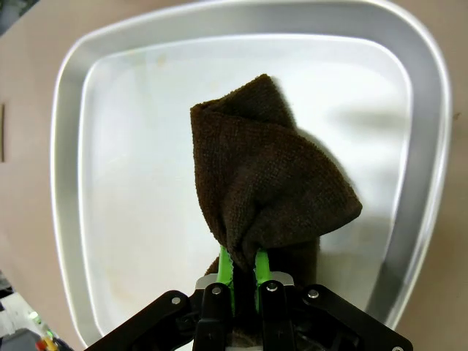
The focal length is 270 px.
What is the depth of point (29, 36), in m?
0.280
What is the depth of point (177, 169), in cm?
18.4
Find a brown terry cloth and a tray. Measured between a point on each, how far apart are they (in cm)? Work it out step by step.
Brown terry cloth: at (272, 193), depth ≈ 12.0 cm
Tray: at (358, 69), depth ≈ 12.6 cm
Difference across the image ≈ 8.3 cm
Depth difference = 12.6 − 12.0 = 0.6 cm
Distance = √(difference across the image² + depth difference²) = √(8.3² + 0.6²) = 8.3 cm
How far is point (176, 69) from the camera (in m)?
0.173
